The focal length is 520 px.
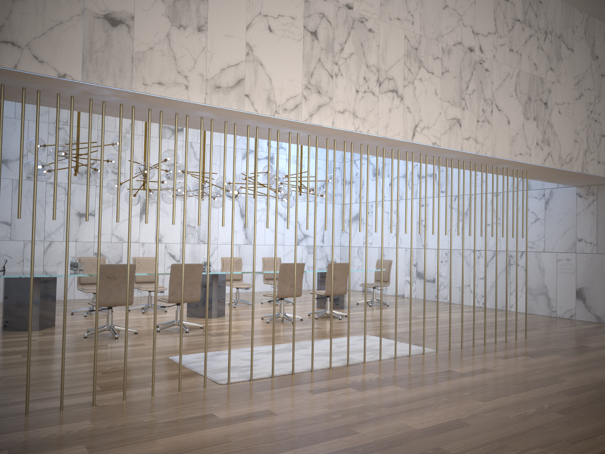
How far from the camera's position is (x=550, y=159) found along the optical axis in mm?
7541

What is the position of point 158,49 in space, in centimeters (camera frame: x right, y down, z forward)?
(-117, -144, 425)

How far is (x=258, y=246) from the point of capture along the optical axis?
14.0 meters

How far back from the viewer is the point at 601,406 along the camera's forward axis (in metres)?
4.44

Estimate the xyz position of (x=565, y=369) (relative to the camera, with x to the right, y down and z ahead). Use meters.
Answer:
(2.89, 1.57, 5.76)

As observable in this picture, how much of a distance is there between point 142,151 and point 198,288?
18.4ft

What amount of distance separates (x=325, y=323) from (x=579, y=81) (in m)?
5.47

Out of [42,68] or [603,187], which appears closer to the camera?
[42,68]

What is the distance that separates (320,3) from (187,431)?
4080 mm

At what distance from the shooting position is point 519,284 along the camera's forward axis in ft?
35.3

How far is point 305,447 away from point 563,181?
25.0 ft

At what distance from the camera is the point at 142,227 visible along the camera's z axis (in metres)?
12.2

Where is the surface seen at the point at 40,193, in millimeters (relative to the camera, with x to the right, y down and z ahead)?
(-5491, -700, 10980)

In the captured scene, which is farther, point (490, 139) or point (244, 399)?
point (490, 139)

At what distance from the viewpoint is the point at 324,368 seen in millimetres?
5554

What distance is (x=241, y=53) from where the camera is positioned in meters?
4.69

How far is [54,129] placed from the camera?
439 inches

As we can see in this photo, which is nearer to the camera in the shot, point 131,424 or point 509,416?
point 131,424

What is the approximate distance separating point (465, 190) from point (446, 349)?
600cm

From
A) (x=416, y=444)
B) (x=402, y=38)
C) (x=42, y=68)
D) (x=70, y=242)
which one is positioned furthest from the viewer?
(x=70, y=242)

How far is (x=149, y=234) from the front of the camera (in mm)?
12292

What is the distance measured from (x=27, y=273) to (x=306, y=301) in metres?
6.27

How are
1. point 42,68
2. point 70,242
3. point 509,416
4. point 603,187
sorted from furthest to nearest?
1. point 70,242
2. point 603,187
3. point 509,416
4. point 42,68
